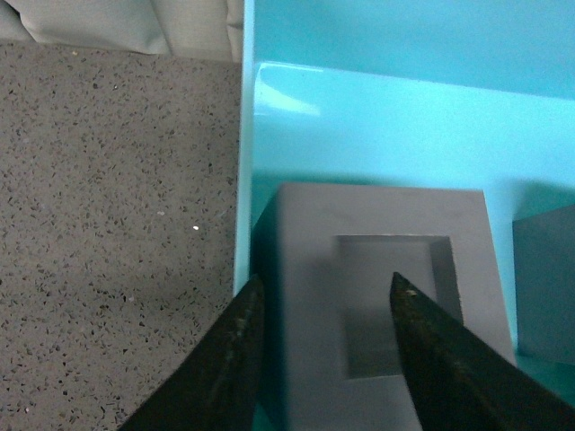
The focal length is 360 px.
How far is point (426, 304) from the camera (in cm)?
8.5
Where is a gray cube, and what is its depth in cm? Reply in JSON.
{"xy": [544, 237], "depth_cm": 21.7}
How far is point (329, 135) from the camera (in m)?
0.237
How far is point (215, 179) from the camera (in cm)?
21.9
